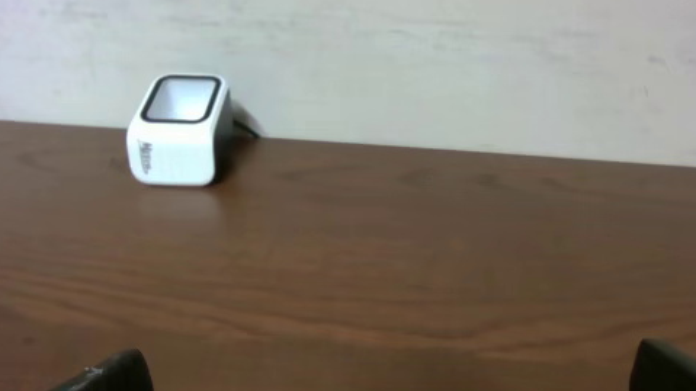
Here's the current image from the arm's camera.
<question>For my depth test, please say which of the surface at (148, 250) and the surface at (474, 380) is the farther object.</question>
<answer>surface at (148, 250)</answer>
<question>In this photo, does the surface at (82, 292) lie less than 50 cm from the point the shot was taken from? Return a boolean.</question>
<answer>True</answer>
<question>In this picture, how far from the camera is the surface at (355, 223)? Use cm. No need to be exact. Digits only.</question>
<answer>44</answer>
